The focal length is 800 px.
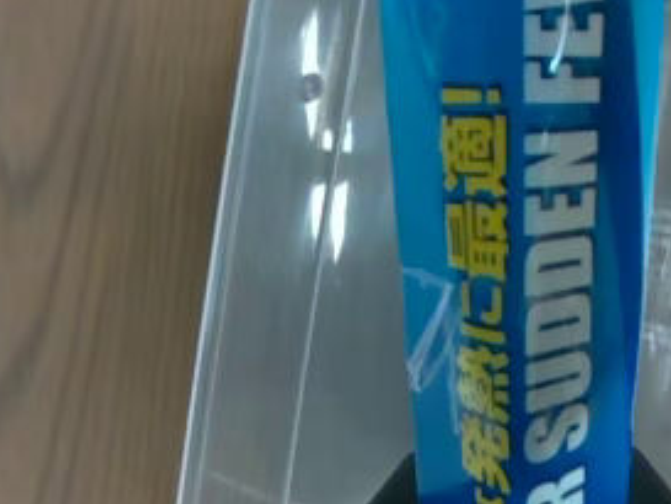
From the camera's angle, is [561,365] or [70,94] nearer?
[561,365]

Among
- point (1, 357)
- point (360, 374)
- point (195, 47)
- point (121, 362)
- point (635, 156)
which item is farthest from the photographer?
point (1, 357)

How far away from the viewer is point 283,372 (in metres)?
0.299

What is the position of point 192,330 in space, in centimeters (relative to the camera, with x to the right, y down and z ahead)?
(-5.1, 2.9, 32.2)

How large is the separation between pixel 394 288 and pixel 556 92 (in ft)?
0.720

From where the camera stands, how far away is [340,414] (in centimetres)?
28.6

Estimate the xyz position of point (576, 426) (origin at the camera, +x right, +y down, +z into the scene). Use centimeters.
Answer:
(1.9, 1.4, 6.2)

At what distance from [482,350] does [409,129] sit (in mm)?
18

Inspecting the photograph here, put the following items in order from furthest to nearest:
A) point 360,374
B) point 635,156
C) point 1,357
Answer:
point 1,357 → point 360,374 → point 635,156

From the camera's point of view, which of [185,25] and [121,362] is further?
[121,362]

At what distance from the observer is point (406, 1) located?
57 millimetres

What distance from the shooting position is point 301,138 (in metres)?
0.293

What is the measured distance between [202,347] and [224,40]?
11.6 centimetres

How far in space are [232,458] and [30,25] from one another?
20.2 centimetres

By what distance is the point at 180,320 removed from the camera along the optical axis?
0.325 metres

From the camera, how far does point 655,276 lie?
222 millimetres

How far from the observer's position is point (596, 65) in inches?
2.15

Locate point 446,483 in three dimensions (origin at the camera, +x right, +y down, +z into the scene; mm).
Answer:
(9, 19, 67)

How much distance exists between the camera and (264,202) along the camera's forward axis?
0.991 ft

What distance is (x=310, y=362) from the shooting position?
292mm

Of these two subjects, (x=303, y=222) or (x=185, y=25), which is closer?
(x=303, y=222)

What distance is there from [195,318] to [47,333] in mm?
79
